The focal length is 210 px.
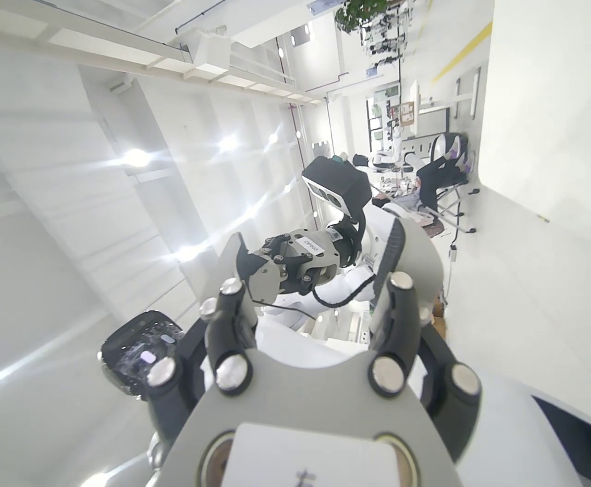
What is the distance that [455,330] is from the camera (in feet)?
11.159

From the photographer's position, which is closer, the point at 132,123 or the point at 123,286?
the point at 123,286

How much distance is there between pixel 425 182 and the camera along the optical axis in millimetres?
2522

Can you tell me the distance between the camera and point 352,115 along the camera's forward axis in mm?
6938

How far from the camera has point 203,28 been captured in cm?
400.1

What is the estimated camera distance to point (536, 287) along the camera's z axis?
4.720 ft

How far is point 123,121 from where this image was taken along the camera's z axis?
13.340ft

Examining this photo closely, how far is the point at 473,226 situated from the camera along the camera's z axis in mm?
2511

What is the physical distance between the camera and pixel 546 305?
1.344 metres

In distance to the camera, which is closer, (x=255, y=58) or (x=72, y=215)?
(x=72, y=215)

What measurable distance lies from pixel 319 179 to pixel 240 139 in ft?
21.806

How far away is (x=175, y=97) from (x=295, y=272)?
6.100 meters

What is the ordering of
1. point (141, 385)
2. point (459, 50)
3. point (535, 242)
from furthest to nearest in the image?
point (459, 50)
point (535, 242)
point (141, 385)

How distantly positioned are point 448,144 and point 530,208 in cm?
260.1

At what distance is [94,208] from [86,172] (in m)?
0.604

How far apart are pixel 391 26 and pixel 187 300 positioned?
7.814 meters

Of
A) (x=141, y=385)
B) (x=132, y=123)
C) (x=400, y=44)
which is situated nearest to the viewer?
(x=141, y=385)

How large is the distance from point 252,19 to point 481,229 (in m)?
5.138

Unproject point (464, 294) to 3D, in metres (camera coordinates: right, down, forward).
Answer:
(2.121, 0.939, 2.878)

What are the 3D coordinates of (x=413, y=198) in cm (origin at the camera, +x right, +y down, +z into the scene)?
(133.2, -38.9, 271.3)

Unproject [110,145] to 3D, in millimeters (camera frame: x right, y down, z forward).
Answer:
(-3797, -1555, 3863)

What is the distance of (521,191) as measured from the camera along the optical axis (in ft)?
1.313
